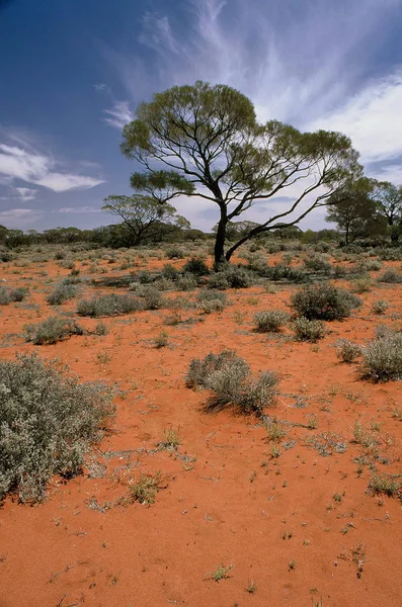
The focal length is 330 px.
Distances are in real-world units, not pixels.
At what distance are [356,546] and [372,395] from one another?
9.37 feet

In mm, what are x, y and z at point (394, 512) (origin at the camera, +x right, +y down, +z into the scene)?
(1748, 1890, 3004)

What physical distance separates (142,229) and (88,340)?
36.2m

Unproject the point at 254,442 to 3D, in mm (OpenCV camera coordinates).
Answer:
(680, 1764, 4211)

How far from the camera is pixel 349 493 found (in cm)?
326

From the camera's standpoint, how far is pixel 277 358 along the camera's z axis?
693 cm

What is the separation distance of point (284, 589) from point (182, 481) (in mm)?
1416

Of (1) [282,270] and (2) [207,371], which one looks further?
(1) [282,270]

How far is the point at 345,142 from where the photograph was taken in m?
18.7

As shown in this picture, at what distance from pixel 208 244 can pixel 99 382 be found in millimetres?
36099

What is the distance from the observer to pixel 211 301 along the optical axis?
11164mm

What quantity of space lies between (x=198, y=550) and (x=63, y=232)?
60.6 meters

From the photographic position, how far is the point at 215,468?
3758 millimetres

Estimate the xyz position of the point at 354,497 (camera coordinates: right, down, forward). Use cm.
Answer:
(148, 187, 321)

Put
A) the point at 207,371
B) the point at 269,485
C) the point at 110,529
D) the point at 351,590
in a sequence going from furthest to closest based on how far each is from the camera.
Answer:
the point at 207,371 → the point at 269,485 → the point at 110,529 → the point at 351,590

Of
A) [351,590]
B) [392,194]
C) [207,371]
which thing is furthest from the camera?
[392,194]

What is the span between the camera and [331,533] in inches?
112

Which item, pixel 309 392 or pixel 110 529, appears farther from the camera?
pixel 309 392

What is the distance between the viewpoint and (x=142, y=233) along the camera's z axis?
44.1m

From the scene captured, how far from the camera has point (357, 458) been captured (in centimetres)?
371

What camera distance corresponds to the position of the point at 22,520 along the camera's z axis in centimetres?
297

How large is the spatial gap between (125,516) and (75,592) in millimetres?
726

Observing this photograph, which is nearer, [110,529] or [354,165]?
[110,529]
